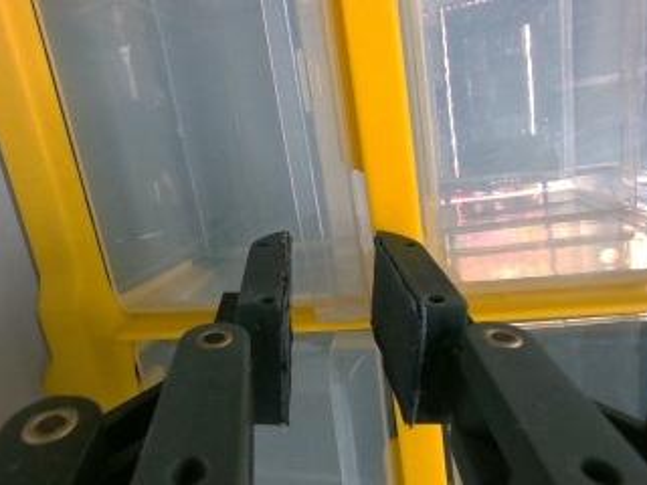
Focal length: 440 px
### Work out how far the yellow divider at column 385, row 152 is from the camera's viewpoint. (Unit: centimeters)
10.2

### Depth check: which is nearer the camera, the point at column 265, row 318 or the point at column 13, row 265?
point at column 265, row 318

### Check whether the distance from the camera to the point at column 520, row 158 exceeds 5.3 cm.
yes

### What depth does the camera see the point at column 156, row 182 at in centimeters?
10.7

